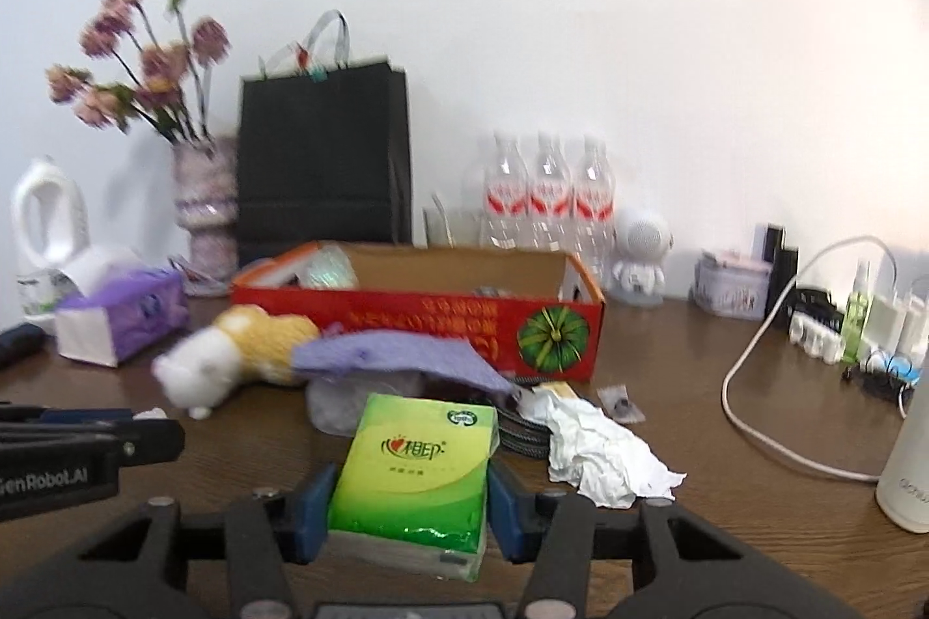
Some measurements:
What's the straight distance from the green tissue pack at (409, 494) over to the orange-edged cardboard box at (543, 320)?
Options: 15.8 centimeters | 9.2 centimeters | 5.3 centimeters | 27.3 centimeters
27.3 centimeters
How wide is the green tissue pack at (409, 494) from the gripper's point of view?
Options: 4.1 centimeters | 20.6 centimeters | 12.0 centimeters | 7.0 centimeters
4.1 centimeters
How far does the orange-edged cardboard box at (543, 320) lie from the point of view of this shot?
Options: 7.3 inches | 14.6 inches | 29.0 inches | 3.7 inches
14.6 inches
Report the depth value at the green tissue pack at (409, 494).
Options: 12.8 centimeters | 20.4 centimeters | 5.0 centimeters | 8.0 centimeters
12.8 centimeters
